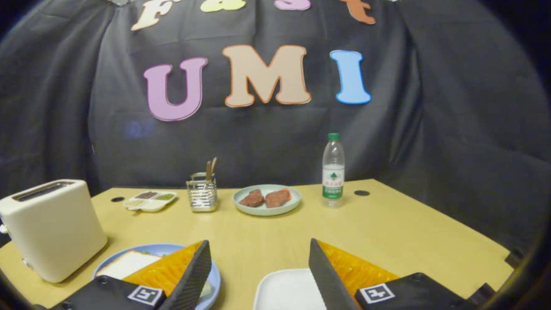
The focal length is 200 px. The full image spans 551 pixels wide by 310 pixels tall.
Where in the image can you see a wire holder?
[202, 192]

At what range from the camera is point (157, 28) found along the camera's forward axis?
740mm

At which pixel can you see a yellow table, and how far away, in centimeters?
[259, 232], 43.1 centimeters

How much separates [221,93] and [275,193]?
0.54 metres

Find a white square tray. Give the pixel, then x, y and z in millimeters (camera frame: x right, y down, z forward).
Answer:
[287, 300], at (19, 225, 207)

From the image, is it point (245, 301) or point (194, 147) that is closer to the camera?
point (245, 301)

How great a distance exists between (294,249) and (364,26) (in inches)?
48.98

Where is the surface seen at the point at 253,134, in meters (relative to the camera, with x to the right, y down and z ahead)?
(-0.095, -0.101, 0.866)

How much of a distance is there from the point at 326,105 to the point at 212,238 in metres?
0.76

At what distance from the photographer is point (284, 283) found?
244 mm

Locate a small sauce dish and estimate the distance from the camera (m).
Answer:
(150,199), 0.592 m

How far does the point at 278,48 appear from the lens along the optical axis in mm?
820

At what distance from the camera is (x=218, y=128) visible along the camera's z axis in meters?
0.85

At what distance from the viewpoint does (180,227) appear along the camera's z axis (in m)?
0.44

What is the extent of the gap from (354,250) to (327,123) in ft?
2.21

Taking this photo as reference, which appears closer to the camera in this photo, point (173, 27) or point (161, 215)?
point (161, 215)

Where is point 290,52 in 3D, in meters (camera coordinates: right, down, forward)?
(0.073, -0.542, 0.828)

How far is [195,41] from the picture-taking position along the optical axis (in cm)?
77.9

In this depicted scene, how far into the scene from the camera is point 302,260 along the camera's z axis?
316mm

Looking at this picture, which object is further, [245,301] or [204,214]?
[204,214]

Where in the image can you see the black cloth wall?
(452,120)

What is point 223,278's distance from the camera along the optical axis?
10.38 inches

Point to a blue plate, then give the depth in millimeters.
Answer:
(160, 251), 289 millimeters
